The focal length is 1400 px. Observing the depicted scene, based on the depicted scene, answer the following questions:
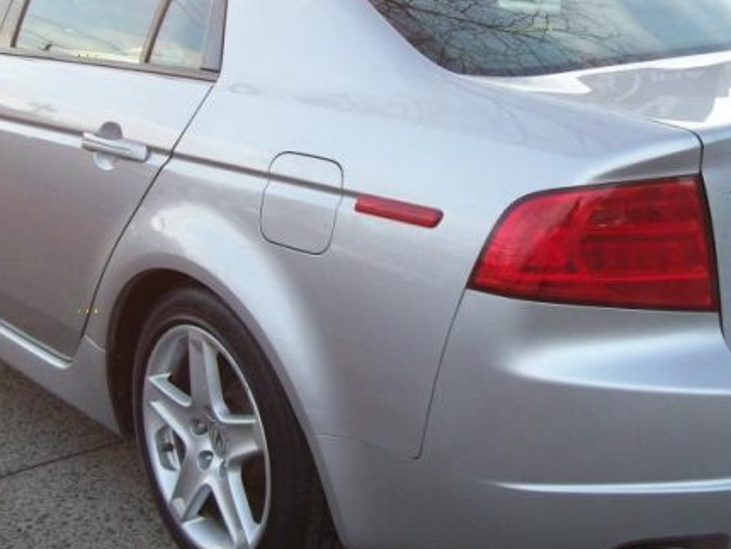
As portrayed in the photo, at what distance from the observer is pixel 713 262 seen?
2.48 meters

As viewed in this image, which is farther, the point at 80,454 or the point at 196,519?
the point at 80,454

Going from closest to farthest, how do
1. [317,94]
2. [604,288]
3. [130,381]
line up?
1. [604,288]
2. [317,94]
3. [130,381]

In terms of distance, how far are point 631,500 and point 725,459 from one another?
0.18 meters

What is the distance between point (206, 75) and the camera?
125 inches

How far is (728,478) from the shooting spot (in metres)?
2.49

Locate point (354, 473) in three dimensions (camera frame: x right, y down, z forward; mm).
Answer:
(-21, 389, 2765)

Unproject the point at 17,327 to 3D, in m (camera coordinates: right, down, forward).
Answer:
(-0.96, 0.14, 3.93)

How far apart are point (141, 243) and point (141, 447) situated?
1.86ft

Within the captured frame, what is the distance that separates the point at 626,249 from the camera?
8.04 ft

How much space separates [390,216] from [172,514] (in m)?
1.13

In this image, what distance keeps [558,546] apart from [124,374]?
138 cm

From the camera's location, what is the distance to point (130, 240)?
325cm

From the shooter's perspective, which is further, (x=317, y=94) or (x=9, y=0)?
(x=9, y=0)

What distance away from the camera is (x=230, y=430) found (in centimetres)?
313

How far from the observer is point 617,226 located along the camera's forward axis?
244 cm

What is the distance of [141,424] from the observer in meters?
3.44

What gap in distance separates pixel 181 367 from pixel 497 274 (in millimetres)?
1110

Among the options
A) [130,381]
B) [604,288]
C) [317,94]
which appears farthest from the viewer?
[130,381]

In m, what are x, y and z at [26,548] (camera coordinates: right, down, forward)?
(-0.83, 0.67, 3.51)

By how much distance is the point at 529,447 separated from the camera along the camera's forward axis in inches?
98.4

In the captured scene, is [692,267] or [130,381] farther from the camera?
[130,381]

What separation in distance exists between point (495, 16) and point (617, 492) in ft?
3.60
